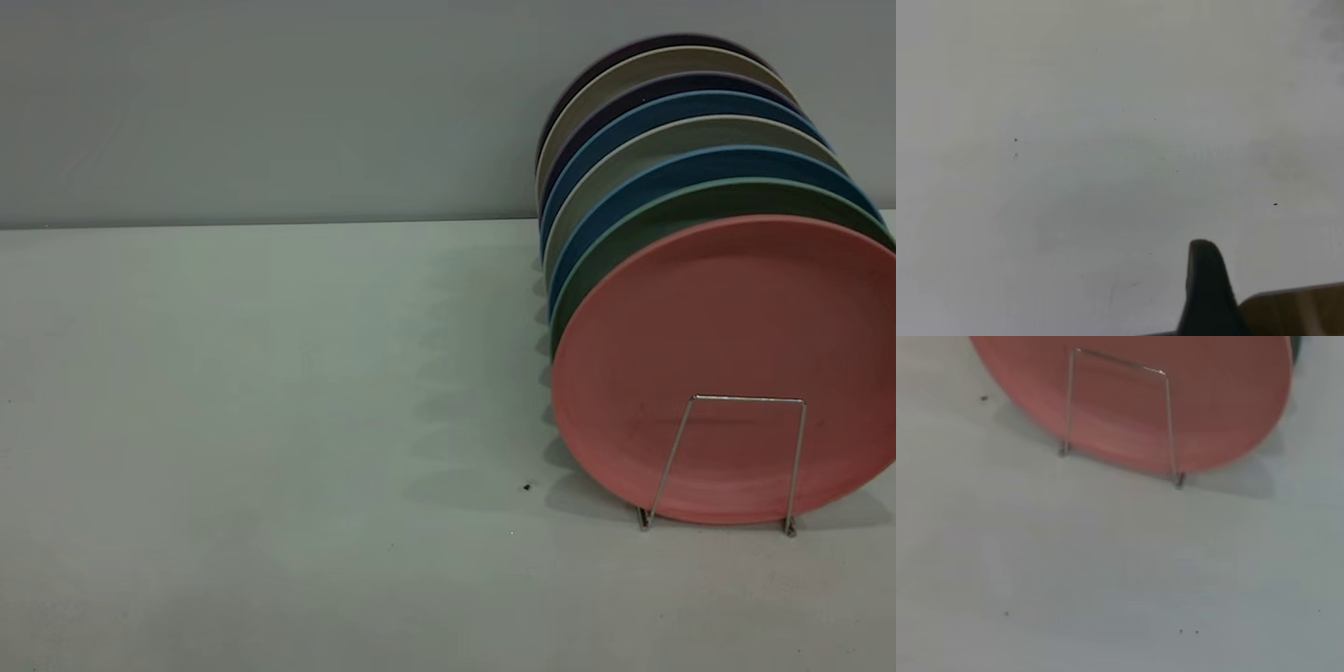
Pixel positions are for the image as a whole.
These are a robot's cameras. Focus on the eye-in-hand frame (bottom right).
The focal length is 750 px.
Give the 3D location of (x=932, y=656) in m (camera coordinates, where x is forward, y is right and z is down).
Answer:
(0.448, -0.108, 0.089)

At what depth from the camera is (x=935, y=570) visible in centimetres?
47.9

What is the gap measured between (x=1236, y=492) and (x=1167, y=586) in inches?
3.40

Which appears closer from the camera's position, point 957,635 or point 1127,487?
point 957,635

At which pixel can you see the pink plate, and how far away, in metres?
(1125, 340), 0.465 metres

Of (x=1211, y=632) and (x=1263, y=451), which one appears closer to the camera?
(x=1211, y=632)

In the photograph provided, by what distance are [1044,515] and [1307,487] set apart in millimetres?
178

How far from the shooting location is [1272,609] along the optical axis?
0.461m

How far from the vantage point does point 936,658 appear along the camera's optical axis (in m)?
0.447

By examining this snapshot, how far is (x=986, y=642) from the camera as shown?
452 mm

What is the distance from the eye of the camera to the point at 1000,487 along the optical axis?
51.2cm

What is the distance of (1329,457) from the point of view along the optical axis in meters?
0.523

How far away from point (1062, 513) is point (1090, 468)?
4.0 cm

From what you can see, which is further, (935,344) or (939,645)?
(935,344)

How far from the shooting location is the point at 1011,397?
512mm

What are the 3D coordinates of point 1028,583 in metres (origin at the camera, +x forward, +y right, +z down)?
(0.473, -0.056, 0.049)

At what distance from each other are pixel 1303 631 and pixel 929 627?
224 mm

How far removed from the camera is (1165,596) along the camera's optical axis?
466 mm
